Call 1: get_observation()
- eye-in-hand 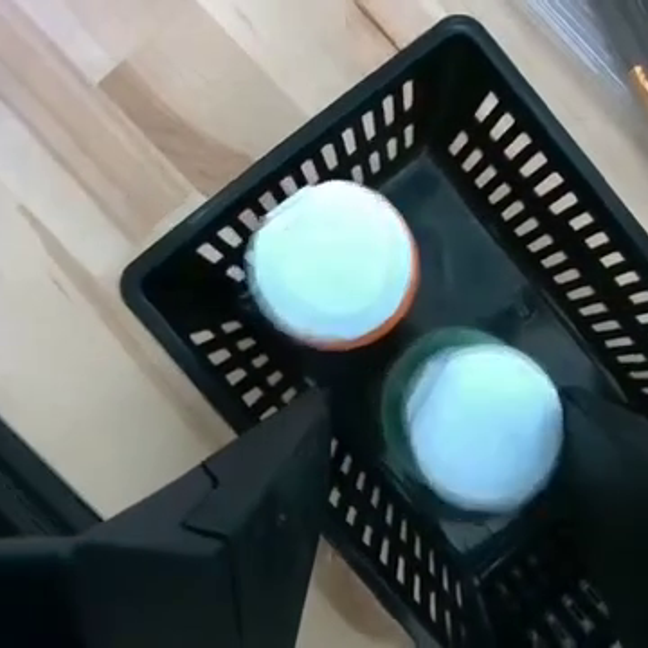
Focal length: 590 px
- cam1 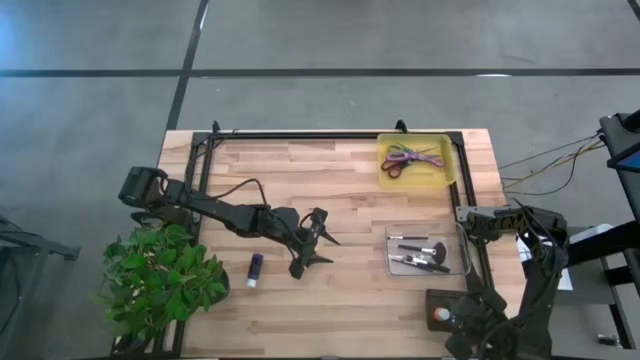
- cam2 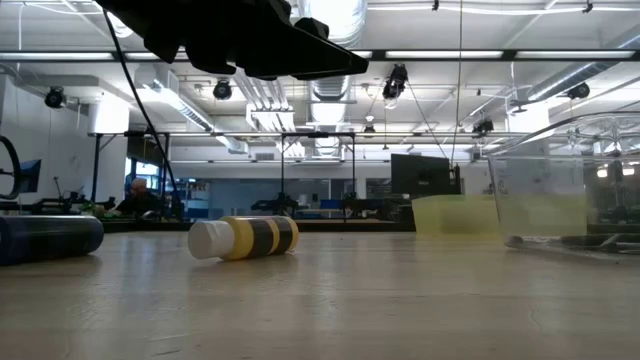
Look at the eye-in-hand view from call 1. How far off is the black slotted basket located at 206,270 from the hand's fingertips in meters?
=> I'd put it at 0.084 meters.
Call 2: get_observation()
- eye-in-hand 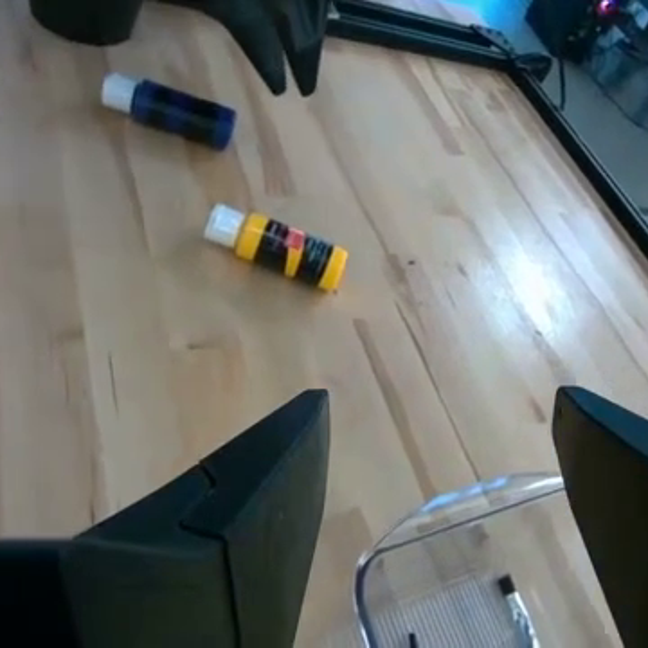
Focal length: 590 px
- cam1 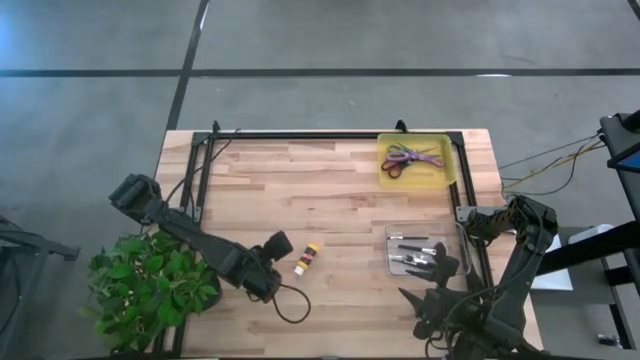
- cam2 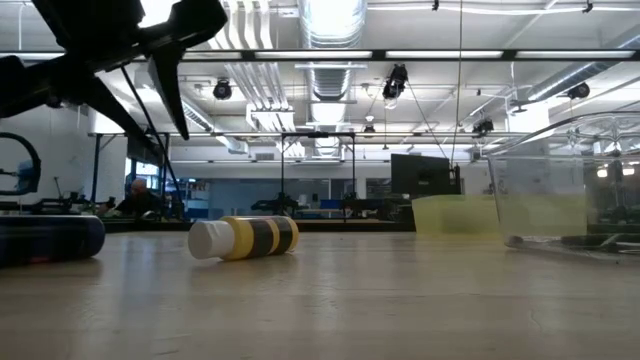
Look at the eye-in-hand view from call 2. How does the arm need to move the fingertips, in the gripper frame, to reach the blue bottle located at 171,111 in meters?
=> Move the gripper 0.194 meters to the left, 0.047 meters up and 0.397 meters forward.
